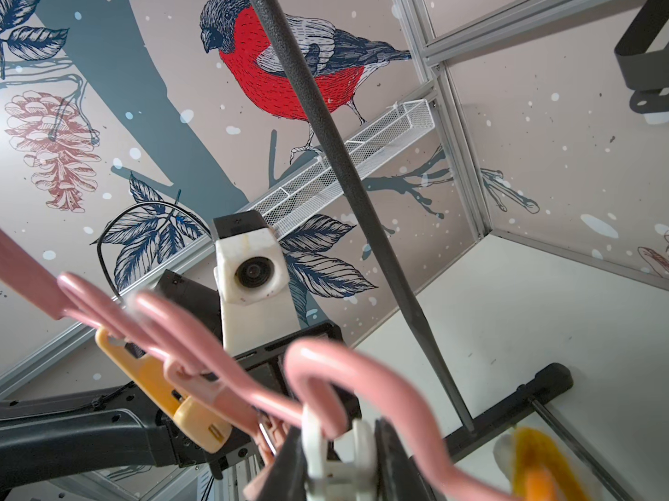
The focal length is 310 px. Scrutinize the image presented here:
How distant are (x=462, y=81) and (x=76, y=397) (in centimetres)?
76.2

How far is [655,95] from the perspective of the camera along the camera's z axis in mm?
276

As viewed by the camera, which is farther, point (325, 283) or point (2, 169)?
point (325, 283)

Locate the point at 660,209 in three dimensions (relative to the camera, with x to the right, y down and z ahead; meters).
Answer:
(0.497, -0.058, 0.464)

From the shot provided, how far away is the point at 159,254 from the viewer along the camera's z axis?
585 millimetres

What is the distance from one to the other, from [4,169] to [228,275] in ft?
1.833

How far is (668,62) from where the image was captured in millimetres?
240

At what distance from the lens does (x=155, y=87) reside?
51.8 centimetres

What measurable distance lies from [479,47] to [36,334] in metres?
0.890

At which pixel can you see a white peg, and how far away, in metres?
(338,477), 0.078 metres

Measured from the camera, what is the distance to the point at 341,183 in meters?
0.258

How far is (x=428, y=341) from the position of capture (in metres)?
0.344

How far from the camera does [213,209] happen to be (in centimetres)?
59.8

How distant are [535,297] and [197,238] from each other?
64.4cm

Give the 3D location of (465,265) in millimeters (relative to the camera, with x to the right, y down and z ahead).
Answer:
(309, 34, 729)

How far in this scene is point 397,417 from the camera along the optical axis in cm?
8.1

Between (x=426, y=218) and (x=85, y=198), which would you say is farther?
(x=426, y=218)

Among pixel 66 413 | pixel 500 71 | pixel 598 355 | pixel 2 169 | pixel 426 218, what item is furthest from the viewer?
pixel 426 218
